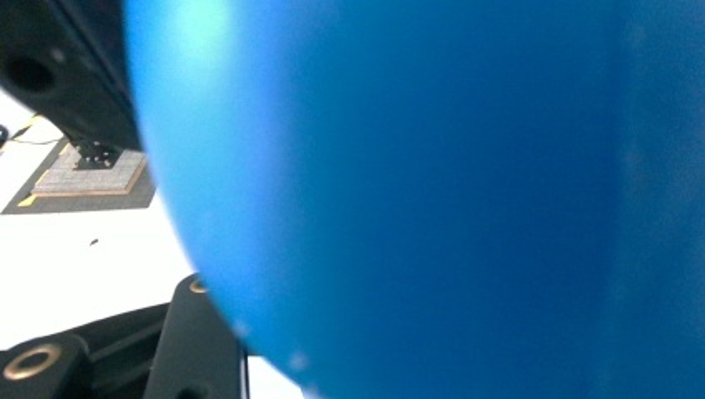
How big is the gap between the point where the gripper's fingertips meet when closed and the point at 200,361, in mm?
65

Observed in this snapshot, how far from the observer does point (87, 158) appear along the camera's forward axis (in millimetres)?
1507

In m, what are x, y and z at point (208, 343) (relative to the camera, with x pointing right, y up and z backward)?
(-0.027, -0.027, -0.068)

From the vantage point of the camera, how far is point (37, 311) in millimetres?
1071

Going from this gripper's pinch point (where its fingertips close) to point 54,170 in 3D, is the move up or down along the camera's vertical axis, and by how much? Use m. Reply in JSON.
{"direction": "up", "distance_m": 0.124}

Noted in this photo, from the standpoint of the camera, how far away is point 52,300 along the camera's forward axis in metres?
1.095

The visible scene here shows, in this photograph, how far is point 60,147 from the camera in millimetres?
1586

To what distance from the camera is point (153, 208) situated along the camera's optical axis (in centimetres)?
131.7

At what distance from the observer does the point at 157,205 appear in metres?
1.324

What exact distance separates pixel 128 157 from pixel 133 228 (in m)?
0.406

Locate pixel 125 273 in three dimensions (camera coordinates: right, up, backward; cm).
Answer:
(-71.8, -23.7, -113.9)

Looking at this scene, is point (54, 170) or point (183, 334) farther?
point (54, 170)

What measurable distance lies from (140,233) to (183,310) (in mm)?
1360

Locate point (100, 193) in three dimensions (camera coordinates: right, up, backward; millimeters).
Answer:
(-971, 20, -1385)

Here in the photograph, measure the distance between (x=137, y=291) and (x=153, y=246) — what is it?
164 mm

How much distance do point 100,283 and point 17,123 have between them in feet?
3.970

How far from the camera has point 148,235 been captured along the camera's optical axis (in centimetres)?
123.3

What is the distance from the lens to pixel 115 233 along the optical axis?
125.1 centimetres

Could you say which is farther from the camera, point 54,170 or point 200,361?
point 54,170

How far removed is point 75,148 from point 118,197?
1.347ft

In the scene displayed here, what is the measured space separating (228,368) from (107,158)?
1.757m

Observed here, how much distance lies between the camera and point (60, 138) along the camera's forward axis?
1620 mm

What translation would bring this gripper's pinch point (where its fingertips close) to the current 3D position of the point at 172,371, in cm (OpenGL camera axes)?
(-3.9, -2.3, 5.2)
